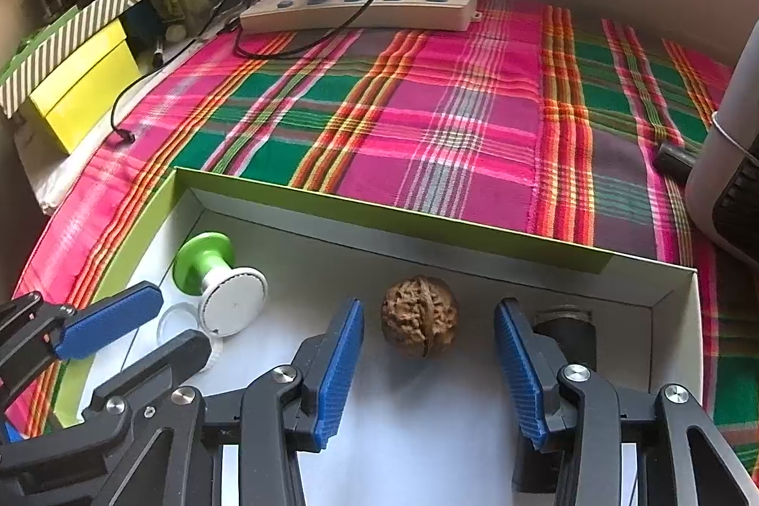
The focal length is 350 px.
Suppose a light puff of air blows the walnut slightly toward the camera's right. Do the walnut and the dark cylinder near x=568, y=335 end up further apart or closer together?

Closer together

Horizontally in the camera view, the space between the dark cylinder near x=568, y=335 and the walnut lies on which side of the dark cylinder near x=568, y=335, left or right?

Left

